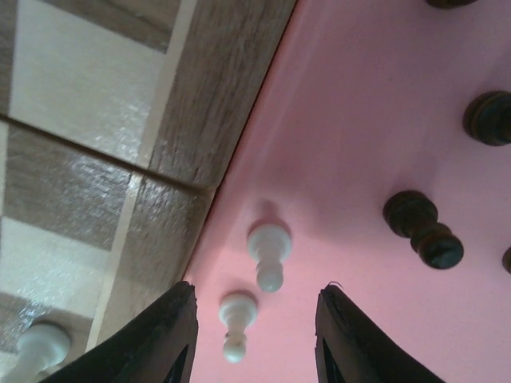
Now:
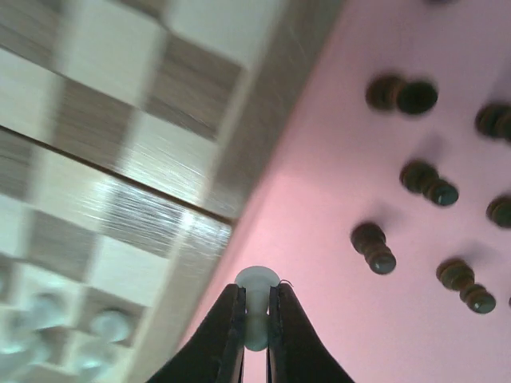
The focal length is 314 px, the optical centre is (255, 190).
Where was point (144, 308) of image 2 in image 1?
[88, 321]
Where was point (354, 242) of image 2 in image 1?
[388, 220]
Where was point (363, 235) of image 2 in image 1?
[406, 212]
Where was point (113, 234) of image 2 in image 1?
[23, 217]
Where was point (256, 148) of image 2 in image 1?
[234, 61]
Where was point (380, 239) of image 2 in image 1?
[432, 215]
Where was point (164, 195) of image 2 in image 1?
[90, 151]
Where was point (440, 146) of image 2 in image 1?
out of view
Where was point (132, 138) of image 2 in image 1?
[23, 51]
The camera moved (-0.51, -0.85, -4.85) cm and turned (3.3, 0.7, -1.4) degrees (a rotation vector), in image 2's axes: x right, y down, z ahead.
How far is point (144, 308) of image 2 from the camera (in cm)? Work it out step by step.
Same point in image 1: (88, 321)
Lens distortion: small
With the camera's turn undone = (88, 321) rotated by (-3.3, -0.7, 1.4) degrees = (75, 339)
Disparity in x = 75 - 144 = -69 px
Pixels from centre = 75 - 255 = -180 px
Depth = (focal length * move right - pixels from centre * move ahead) / disparity = (314 * (-0.51) - (-180) * (-4.85)) / (-69) = (-160.14 - 873) / (-69) = -1033.14 / (-69) = 15.0 cm
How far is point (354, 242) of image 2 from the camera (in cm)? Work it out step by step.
Same point in image 1: (388, 220)
Lens distortion: small
With the camera's turn undone = (388, 220) rotated by (-3.3, -0.7, 1.4) degrees = (383, 241)
Disparity in x = 383 - 354 = 29 px
Pixels from centre = 383 - 255 = 128 px
Depth = (focal length * move right - pixels from centre * move ahead) / disparity = (314 * (-0.51) - 128 * (-4.85)) / 29 = (-160.14 - (-620.8)) / 29 = 460.66 / 29 = 15.9 cm
